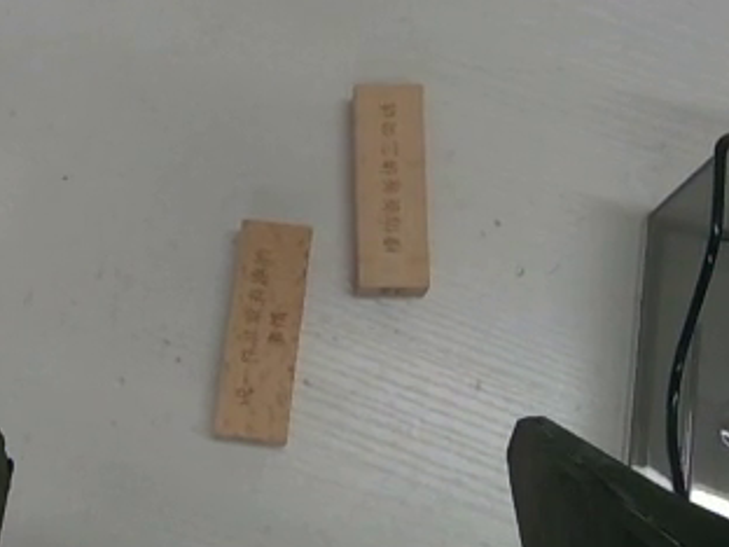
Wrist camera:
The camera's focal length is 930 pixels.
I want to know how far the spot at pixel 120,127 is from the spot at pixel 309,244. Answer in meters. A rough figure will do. 0.08
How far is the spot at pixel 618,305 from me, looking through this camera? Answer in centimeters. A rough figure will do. 33
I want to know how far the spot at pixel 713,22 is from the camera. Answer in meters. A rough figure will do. 0.37
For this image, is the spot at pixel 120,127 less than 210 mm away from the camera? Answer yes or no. No.
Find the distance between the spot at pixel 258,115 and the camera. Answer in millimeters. 341
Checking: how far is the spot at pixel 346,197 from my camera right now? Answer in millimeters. 336
